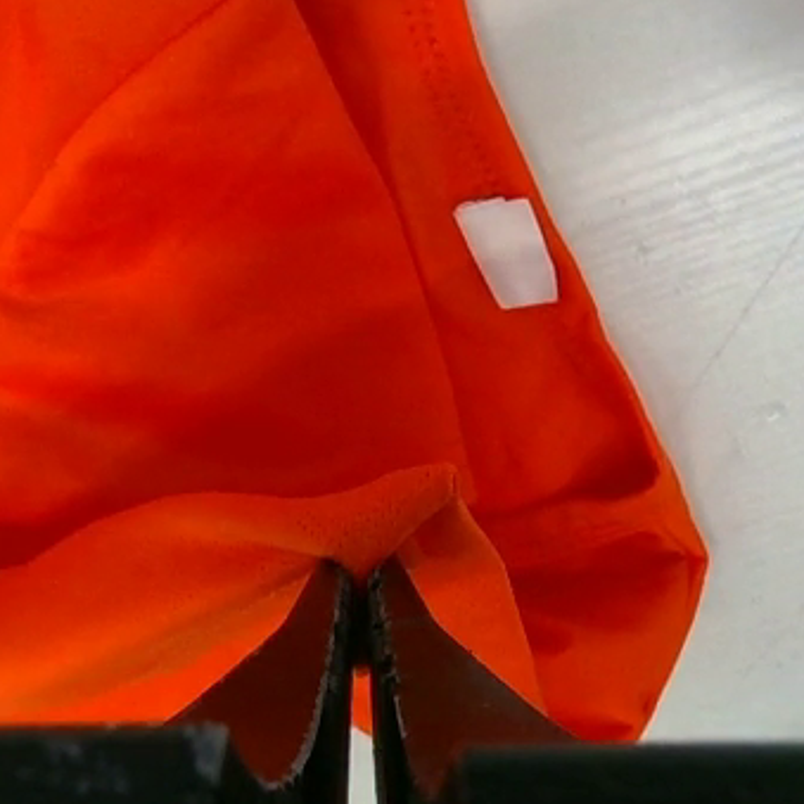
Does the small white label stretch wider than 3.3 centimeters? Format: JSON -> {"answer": false}
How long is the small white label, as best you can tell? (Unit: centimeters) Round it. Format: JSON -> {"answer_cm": 3}
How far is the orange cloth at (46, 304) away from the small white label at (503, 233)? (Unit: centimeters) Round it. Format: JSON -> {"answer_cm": 12}
